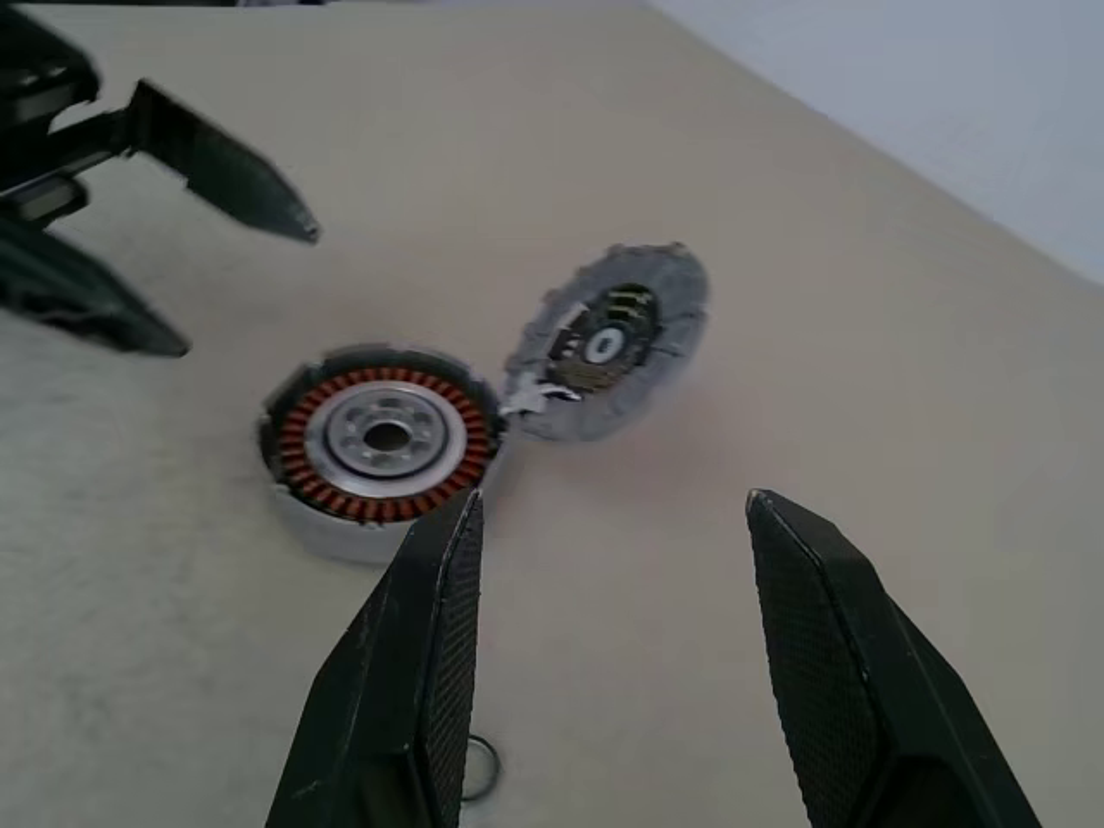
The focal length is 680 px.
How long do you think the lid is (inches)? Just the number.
3.4
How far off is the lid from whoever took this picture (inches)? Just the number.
9.4
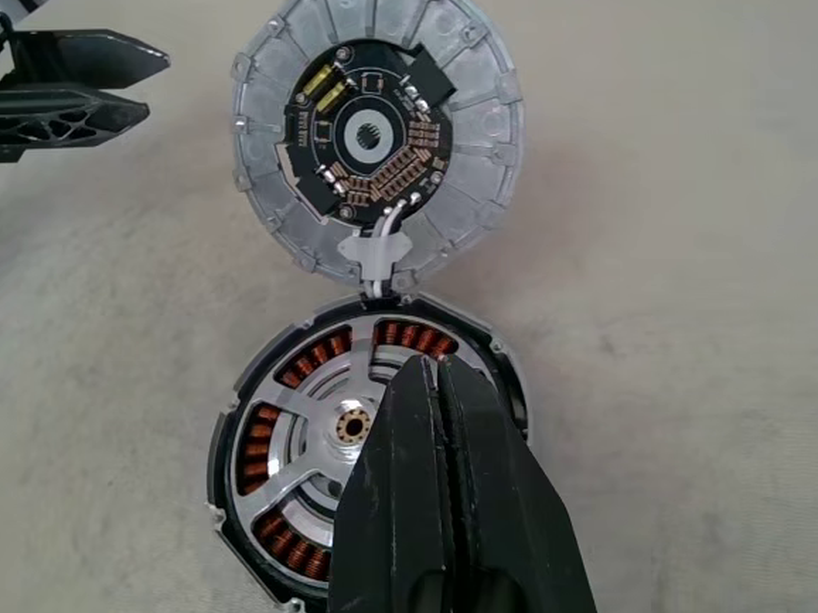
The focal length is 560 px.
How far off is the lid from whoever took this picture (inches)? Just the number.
5.9
